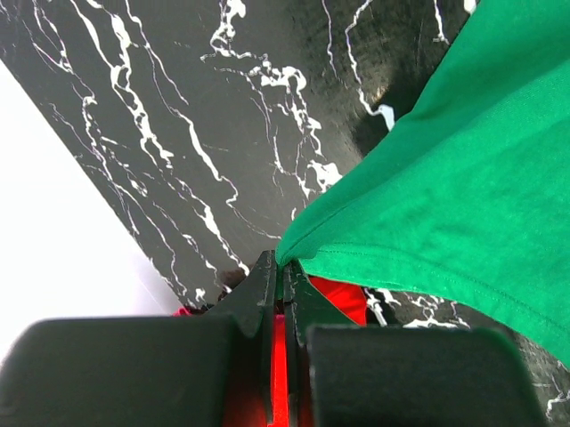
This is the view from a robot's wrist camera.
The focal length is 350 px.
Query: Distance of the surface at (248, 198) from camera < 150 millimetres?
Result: Nope.
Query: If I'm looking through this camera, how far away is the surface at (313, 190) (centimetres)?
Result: The surface at (313, 190) sits about 25.7 centimetres away.
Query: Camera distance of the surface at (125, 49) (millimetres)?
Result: Somewhere near 259 millimetres.
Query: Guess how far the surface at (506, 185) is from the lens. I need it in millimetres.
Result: Estimated at 189 millimetres.
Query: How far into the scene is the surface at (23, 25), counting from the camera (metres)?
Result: I'd say 0.284 metres.
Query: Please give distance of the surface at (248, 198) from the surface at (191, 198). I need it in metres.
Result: I get 0.059 metres.
